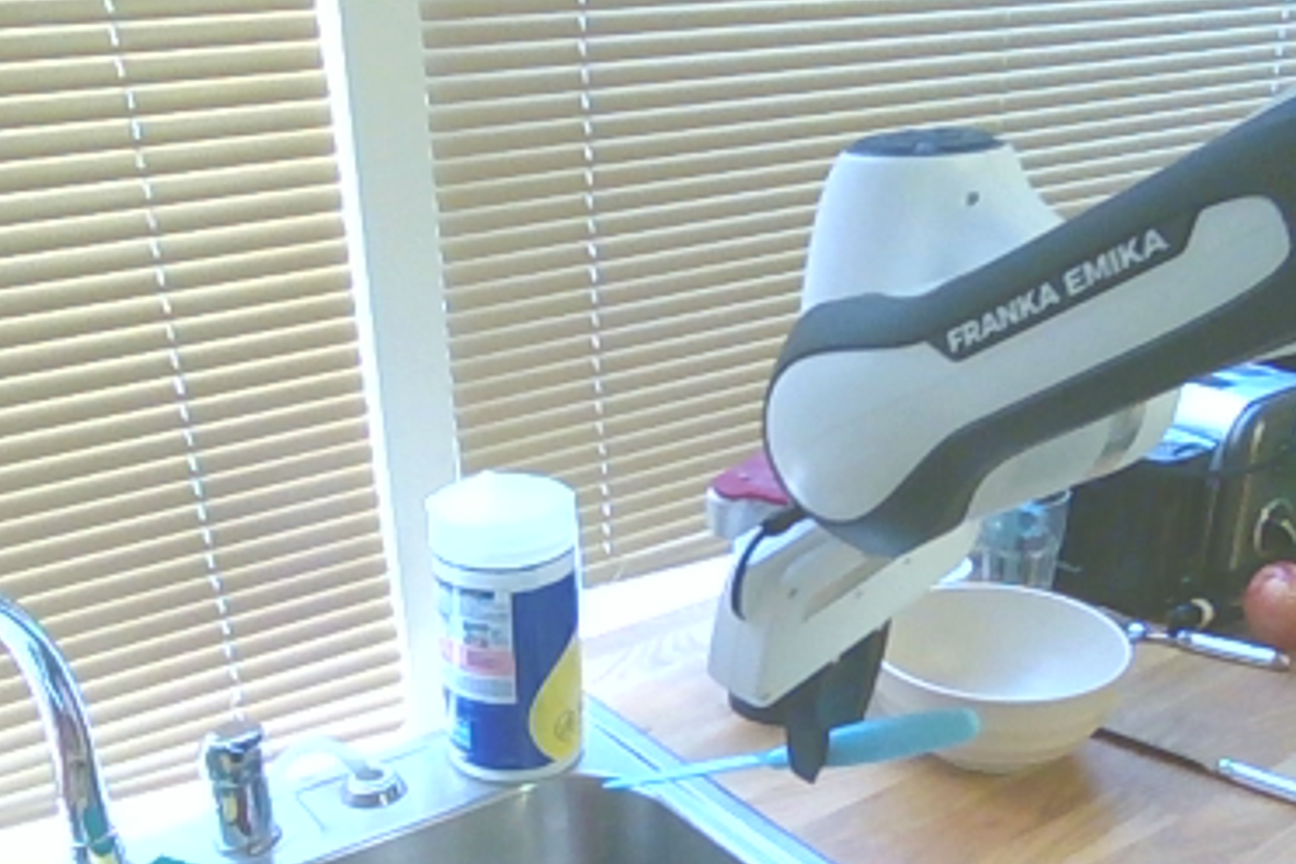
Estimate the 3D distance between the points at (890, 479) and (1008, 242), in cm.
13.3
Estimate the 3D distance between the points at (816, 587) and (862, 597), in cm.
4.5
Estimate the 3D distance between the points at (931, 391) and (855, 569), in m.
0.216
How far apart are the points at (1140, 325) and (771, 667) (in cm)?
27.6
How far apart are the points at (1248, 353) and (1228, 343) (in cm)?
0.9
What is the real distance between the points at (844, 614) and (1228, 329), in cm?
30.8
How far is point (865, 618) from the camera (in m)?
0.713
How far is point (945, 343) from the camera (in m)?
0.475
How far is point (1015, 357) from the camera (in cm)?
45.7
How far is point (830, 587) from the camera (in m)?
0.678
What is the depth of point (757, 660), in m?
0.653
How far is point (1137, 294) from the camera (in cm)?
42.1
